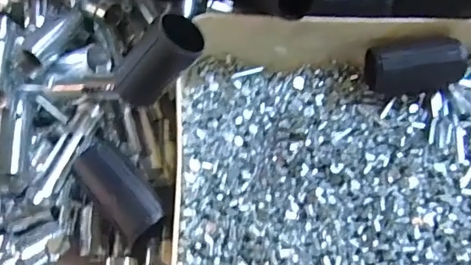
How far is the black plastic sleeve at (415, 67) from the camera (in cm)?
36.1
